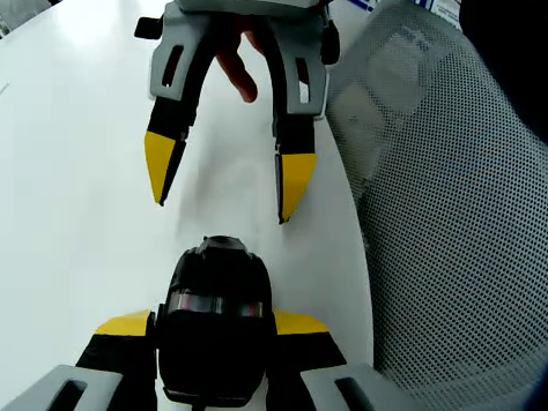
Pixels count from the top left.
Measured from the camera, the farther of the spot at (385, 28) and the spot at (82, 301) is the spot at (385, 28).
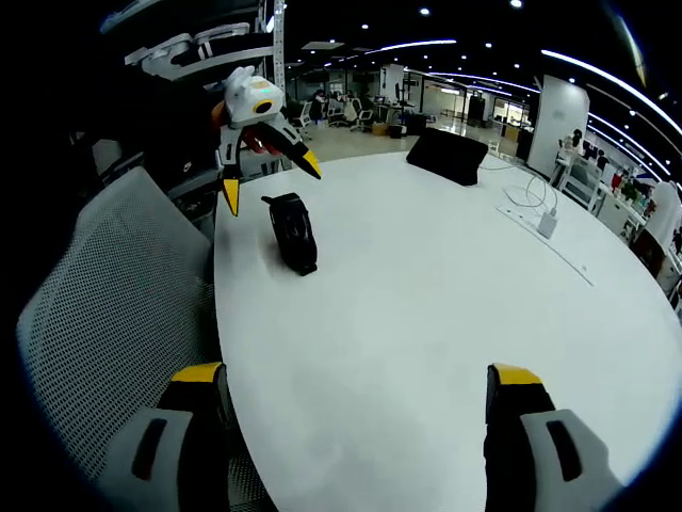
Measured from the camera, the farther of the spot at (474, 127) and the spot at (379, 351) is the spot at (474, 127).
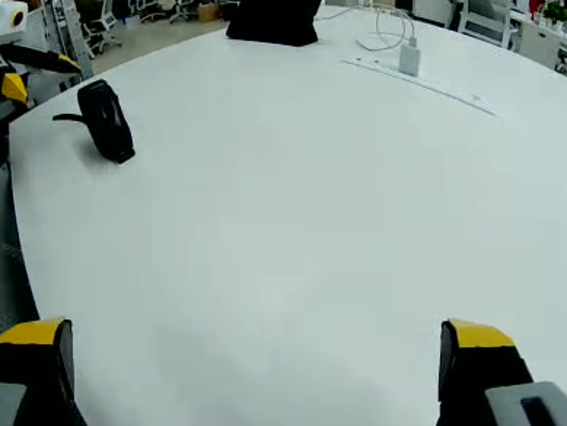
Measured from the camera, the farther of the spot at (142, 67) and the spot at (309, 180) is the spot at (142, 67).
